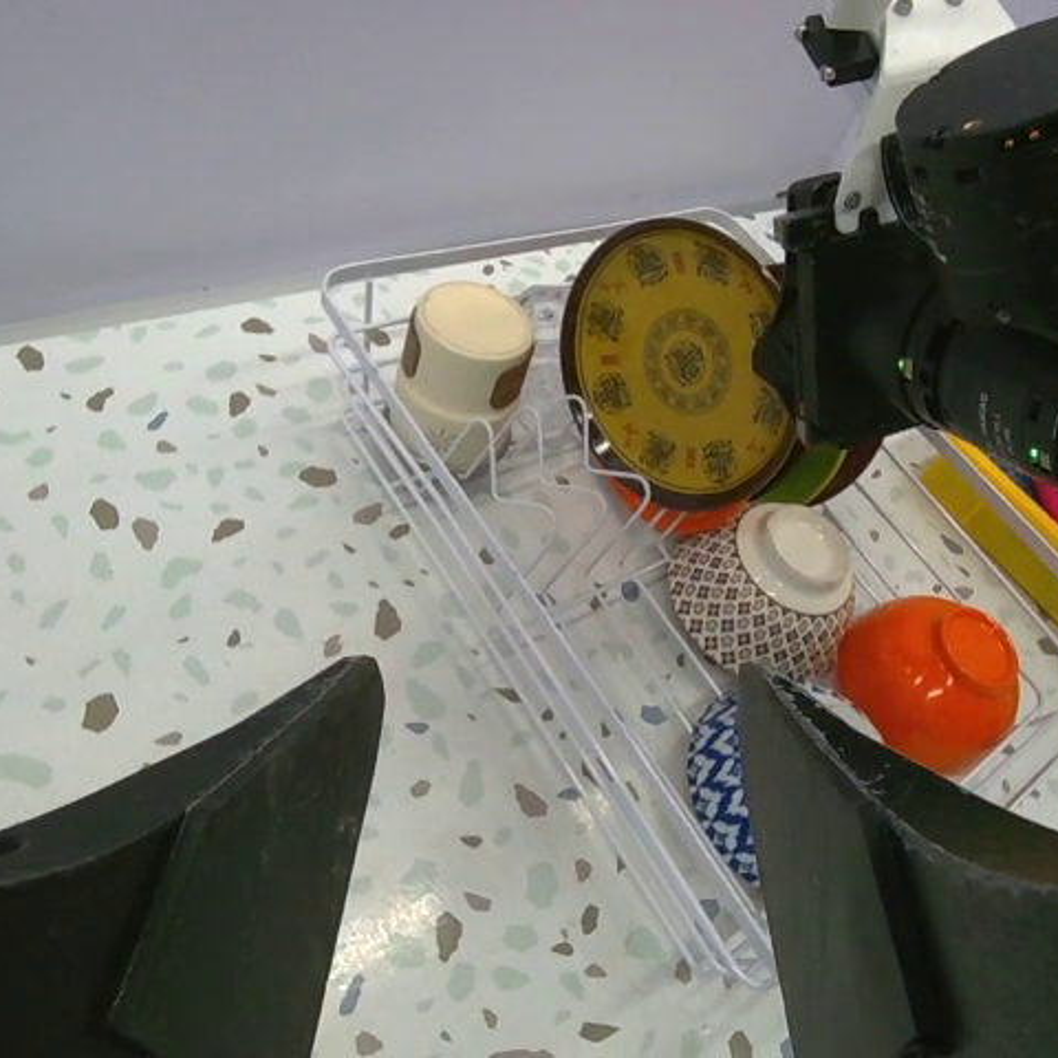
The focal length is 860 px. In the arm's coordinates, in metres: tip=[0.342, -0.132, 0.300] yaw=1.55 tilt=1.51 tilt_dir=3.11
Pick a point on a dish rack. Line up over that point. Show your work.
Dish rack: at (543, 556)
Spot straight below the gripper: (389, 993)
Error right in the picture ~ 0.056 m
Error up in the picture ~ 0.241 m
Picture right, in the arm's axes = (cos(yaw), sin(yaw)) = (cos(1.55), sin(1.55)) = (0.021, 1.000)
Picture up, in the arm's axes = (-sin(yaw), cos(yaw)) = (-1.000, 0.021)
Move = error right * picture right + error up * picture up = 0.056 * (0.021, 1.000) + 0.241 * (-1.000, 0.021) = (-0.240, 0.061) m
Target = tip + move = (0.342, -0.132) + (-0.240, 0.061) = (0.102, -0.071) m
Length of the move = sqrt((-0.240)**2 + 0.061**2) = 0.248 m
Lined up before the move (within 0.02 m)? 0.248 >= 0.02, so no
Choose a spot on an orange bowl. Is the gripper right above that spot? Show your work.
Orange bowl: at (926, 666)
Spot straight below the gripper: (389, 993)
Error right in the picture ~ 0.264 m
Error up in the picture ~ 0.166 m
Picture right, in the arm's axes = (cos(yaw), sin(yaw)) = (cos(1.55), sin(1.55)) = (0.021, 1.000)
Picture up, in the arm's axes = (-sin(yaw), cos(yaw)) = (-1.000, 0.021)
Move = error right * picture right + error up * picture up = 0.264 * (0.021, 1.000) + 0.166 * (-1.000, 0.021) = (-0.160, 0.267) m
Target = tip + move = (0.342, -0.132) + (-0.160, 0.267) = (0.182, 0.135) m
Length of the move = sqrt((-0.160)**2 + 0.267**2) = 0.311 m
Lined up (within 0.02 m)? 0.311 >= 0.02, so no
